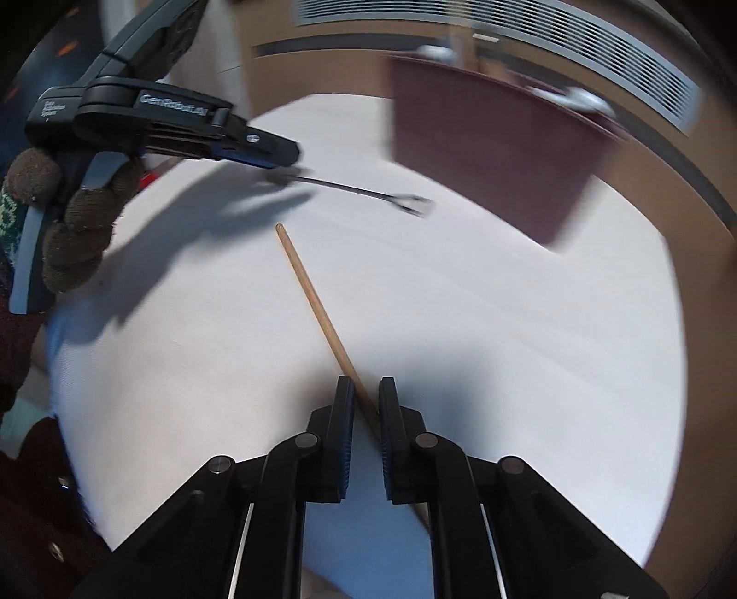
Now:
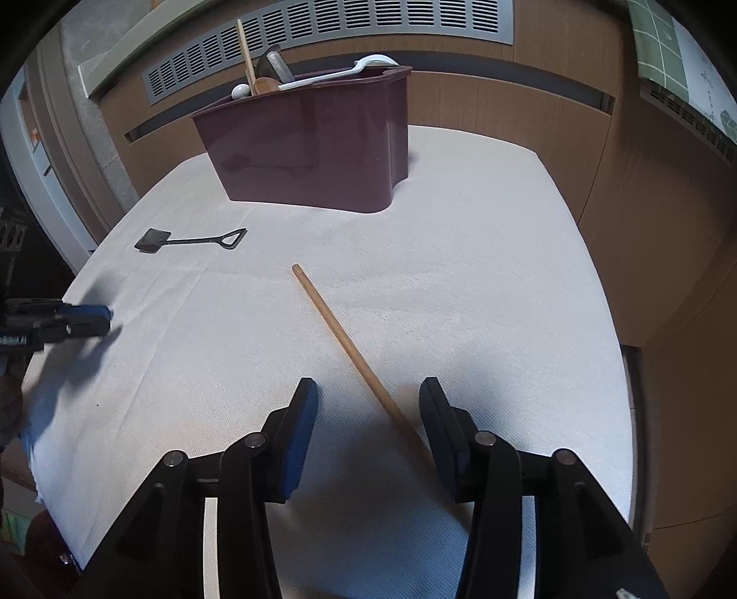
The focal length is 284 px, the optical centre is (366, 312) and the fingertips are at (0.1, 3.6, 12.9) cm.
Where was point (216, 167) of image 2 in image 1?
[397, 118]
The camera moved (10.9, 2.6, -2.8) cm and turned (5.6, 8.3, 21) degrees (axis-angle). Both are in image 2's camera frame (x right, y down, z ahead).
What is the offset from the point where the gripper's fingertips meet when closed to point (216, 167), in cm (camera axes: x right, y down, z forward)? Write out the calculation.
Match in image 1: (397, 118)
Lens distortion: too large to triangulate
Depth by eye: about 22.0 cm
Right of the camera: about -14.5 cm
Down from the camera: about -14.0 cm
From the fingertips = (right, down, depth) - fingertips = (-14.5, -14.0, 22.0) - (0.1, 3.6, 12.9) = (-14.6, -17.6, 9.1) cm
Between the fingers? no
